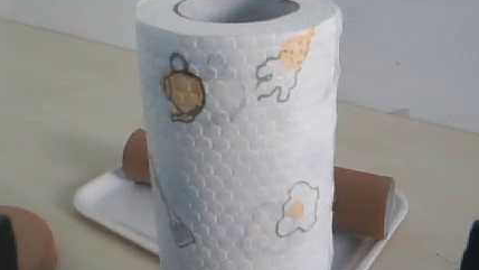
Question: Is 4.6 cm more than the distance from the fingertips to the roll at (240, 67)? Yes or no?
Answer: no

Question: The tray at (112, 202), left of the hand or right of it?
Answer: left

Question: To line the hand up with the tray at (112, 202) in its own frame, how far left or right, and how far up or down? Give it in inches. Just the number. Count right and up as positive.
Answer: -4.7, -7.3

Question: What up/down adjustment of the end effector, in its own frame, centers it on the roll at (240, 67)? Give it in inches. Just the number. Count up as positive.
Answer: 0.8

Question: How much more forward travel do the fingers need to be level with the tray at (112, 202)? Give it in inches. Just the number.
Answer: 13.6

